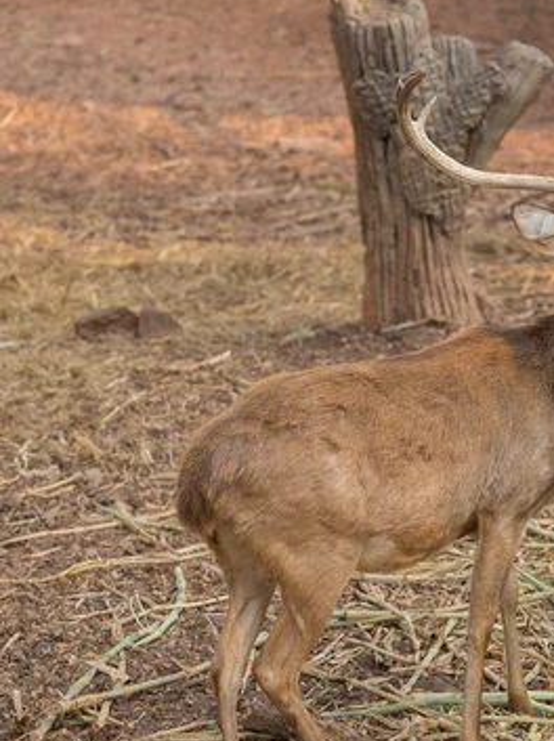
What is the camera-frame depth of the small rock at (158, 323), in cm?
1621.9
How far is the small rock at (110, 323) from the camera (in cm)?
1625.0
